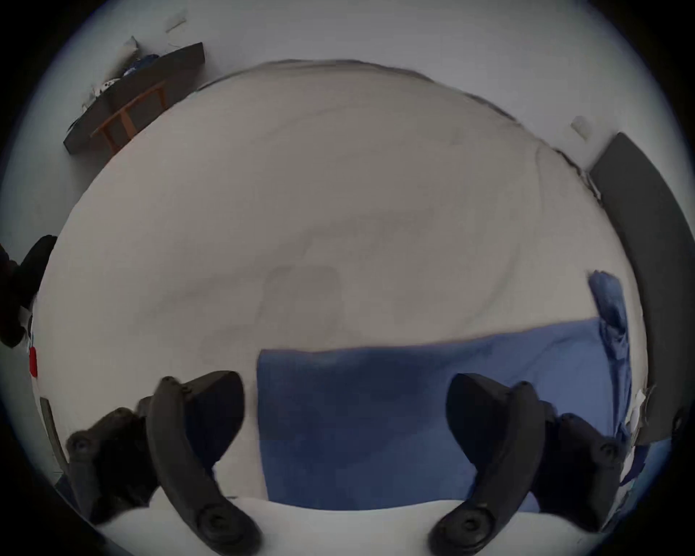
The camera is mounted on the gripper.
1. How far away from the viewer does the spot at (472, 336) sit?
around 4.6 inches
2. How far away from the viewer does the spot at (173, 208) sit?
around 5.6 inches
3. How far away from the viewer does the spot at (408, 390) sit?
around 4.0 inches
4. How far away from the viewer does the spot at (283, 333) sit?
around 4.3 inches
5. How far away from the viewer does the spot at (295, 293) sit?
around 4.7 inches
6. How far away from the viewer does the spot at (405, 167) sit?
around 7.3 inches
